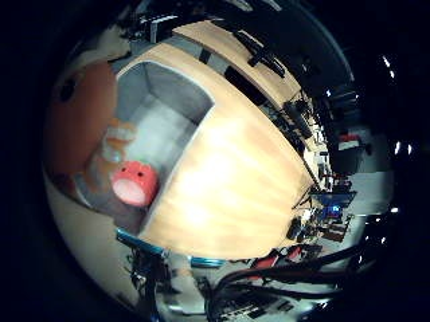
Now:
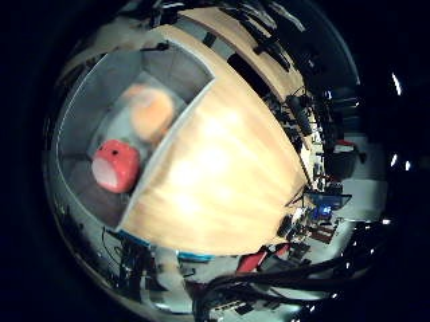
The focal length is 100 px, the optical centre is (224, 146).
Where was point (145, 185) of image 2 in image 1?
[161, 198]
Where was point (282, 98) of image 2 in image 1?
[280, 106]
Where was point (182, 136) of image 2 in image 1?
[191, 152]
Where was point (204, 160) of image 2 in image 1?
[212, 171]
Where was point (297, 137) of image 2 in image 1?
[298, 141]
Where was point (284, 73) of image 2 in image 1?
[279, 80]
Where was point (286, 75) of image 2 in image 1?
[282, 82]
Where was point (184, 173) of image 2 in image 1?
[195, 185]
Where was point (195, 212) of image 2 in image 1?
[206, 219]
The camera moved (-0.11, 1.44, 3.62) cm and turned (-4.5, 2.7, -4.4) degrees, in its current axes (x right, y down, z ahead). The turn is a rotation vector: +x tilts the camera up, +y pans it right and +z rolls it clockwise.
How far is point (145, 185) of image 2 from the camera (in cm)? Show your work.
In image 1: (161, 198)
Lens distortion: too large to triangulate
Depth ≈ 22.3 cm
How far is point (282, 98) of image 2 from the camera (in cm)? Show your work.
In image 1: (280, 106)
Lens distortion: too large to triangulate
Depth ≈ 44.3 cm
